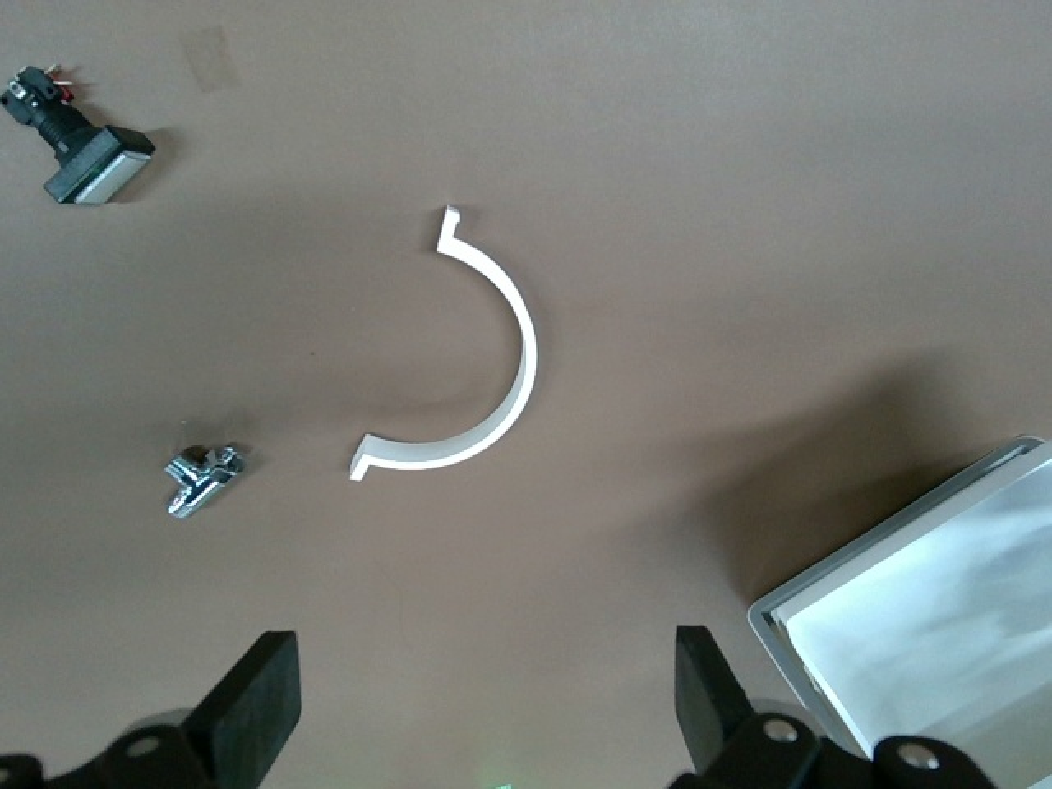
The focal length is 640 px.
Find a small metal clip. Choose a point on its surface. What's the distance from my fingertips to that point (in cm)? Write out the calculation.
Where the fingertips would meet: at (491, 642), depth: about 16.4 cm
Small metal clip: at (201, 479), depth: about 42.5 cm
Forward = object depth - fingertip depth = 42.5 - 16.4 = 26.1 cm
Right of the fingertips: about -21.1 cm
Down from the fingertips: about -1.0 cm
Total distance = sqrt(forward^2 + right^2 + down^2) = sqrt(26.1^2 + (-21.1)^2 + (-1.0)^2) = 33.6 cm
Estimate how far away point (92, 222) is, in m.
0.367
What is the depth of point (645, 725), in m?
0.614
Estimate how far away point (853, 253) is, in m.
0.443
